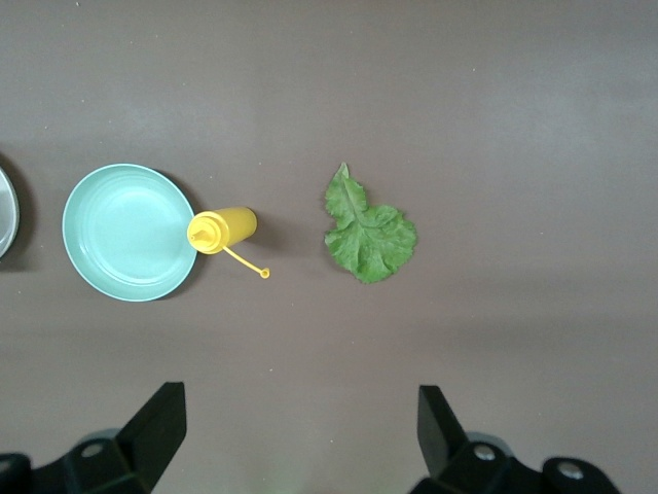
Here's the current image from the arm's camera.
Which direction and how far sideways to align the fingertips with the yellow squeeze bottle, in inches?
My estimate is 4.5 inches to the left.

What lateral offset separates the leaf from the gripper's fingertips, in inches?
Probably 2.8 inches to the right.

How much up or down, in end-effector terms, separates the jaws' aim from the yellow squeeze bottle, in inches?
You need 1.9 inches up.

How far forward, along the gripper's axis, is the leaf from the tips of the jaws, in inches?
Around 16.1 inches to go.

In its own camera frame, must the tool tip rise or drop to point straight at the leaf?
Nudge it up.

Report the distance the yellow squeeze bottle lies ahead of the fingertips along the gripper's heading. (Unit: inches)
Roughly 10.7 inches ahead of the tips.

